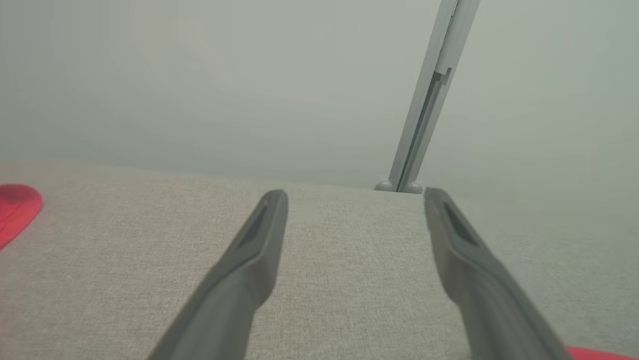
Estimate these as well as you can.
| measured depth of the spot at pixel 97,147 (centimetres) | 64.6 |
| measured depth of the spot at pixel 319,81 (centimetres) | 63.5 |
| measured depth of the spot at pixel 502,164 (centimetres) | 76.6 |
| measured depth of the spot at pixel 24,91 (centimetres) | 59.0 |
